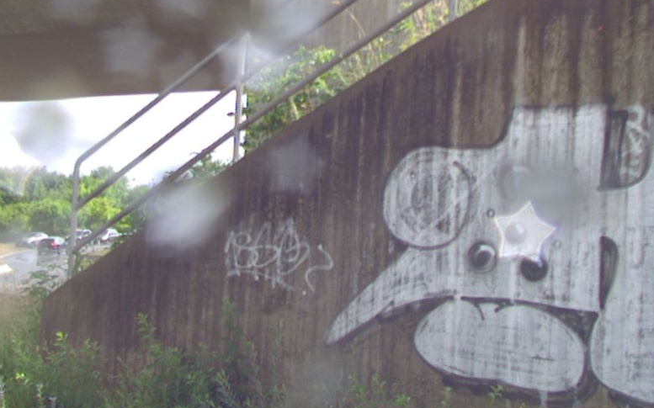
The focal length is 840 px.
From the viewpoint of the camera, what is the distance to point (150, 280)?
24.0 ft

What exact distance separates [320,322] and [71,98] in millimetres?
18743

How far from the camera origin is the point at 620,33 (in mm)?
5558

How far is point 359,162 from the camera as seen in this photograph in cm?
646

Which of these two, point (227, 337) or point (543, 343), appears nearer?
point (543, 343)

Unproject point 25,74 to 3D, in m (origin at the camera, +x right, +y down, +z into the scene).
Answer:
(-7.20, -3.01, 19.51)

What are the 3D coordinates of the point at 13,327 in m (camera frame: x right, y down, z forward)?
(-3.65, 1.40, 9.44)

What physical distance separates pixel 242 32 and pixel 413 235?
7.69 feet

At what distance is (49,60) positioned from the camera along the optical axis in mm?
17960

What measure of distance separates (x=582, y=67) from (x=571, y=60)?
9 cm

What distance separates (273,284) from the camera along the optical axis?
6.70 m

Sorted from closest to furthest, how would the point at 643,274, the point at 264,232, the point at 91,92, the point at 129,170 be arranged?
the point at 643,274 → the point at 264,232 → the point at 129,170 → the point at 91,92

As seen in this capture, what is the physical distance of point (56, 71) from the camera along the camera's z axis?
19254 millimetres

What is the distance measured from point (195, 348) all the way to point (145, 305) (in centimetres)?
67

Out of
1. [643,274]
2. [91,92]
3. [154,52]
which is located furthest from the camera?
[91,92]

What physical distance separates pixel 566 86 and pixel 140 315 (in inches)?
157

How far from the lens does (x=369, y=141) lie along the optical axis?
21.0 feet

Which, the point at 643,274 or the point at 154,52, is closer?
the point at 643,274

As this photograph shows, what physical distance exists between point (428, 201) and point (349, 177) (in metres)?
0.69

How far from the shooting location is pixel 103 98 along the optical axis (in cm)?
2352

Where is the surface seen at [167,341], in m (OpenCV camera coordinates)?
(-1.38, 1.15, 7.10)

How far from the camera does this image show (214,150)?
850 cm

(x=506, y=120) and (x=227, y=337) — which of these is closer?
(x=506, y=120)
